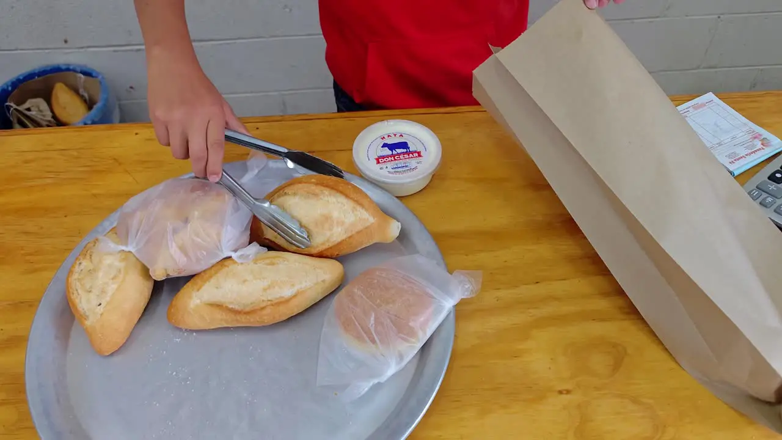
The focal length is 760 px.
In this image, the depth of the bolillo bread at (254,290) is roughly 27.8 in.
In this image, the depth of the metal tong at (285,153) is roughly 30.3 in.
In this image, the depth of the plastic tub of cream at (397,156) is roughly 32.7 in.
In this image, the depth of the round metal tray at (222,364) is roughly 27.1 in.
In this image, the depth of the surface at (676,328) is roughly 26.9 in.
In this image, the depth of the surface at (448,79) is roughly 37.7 in.
